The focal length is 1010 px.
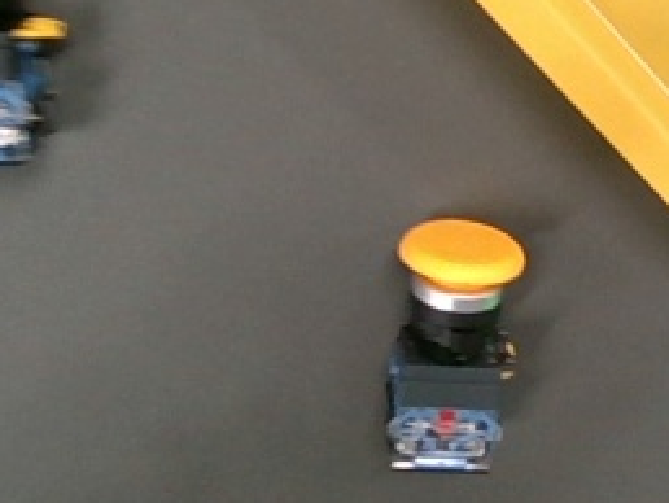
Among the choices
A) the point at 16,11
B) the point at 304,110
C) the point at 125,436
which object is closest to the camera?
the point at 16,11

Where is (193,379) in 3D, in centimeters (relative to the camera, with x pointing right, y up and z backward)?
(-4.6, -4.3, -34.8)

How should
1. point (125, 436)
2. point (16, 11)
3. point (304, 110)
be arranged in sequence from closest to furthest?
point (16, 11), point (304, 110), point (125, 436)

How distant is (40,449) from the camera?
0.356 m

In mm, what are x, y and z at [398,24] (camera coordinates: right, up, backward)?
(20, 69, -304)

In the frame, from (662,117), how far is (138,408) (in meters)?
0.197

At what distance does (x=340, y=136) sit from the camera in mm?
317

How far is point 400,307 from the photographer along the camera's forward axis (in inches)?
13.35

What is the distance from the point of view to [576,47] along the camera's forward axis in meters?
0.276

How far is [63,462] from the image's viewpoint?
1.175ft

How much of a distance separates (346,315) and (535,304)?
0.211 ft

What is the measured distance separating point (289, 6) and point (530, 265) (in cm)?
11.6

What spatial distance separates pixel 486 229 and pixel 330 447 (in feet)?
0.324

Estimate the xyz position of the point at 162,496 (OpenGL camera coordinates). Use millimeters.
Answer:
(-59, -85, -364)

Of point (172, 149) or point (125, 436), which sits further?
point (125, 436)

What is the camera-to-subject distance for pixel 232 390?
35.0 cm

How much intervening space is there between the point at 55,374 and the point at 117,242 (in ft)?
0.170

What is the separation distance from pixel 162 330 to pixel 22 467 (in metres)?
0.071

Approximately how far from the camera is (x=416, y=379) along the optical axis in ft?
1.030

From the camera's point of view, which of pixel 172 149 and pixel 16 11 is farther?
pixel 172 149

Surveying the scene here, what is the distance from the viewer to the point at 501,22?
273 mm

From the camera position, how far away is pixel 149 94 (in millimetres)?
312

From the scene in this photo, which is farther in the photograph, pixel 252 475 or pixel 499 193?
pixel 252 475
